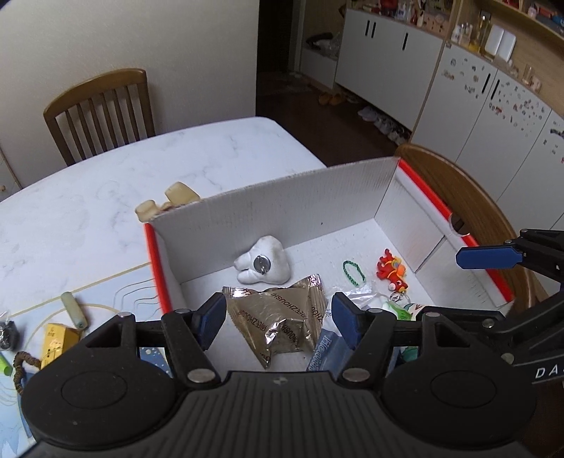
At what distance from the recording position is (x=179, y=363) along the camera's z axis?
6.4 cm

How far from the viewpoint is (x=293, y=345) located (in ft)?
0.740

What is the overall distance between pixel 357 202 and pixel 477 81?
63.14 inches

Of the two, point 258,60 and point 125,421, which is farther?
point 258,60

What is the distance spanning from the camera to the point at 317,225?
12.23 inches

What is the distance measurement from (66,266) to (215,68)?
3.462 feet

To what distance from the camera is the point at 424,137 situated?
1636 millimetres

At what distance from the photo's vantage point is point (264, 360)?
0.206 m

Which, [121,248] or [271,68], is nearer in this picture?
[121,248]

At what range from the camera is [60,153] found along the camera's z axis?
826 millimetres

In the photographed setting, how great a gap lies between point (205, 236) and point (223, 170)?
194 mm

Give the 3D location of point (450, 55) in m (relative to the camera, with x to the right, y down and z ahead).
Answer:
(1.095, -1.149, 1.121)

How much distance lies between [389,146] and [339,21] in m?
1.438

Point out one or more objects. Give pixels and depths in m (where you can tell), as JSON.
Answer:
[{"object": "white box", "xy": [282, 207], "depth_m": 0.261}, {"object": "yellow box", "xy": [58, 340]}, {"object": "red toy", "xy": [391, 270], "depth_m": 0.293}, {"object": "foil snack packet", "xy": [278, 322], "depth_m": 0.217}, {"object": "pale roller", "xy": [73, 310], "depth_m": 0.222}, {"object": "white plush", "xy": [262, 262], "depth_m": 0.268}]

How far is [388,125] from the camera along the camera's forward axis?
76.13 inches

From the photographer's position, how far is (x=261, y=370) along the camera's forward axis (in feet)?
0.754

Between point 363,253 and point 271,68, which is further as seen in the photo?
point 271,68

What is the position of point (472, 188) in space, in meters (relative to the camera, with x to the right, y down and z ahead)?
(0.369, -0.089, 0.402)
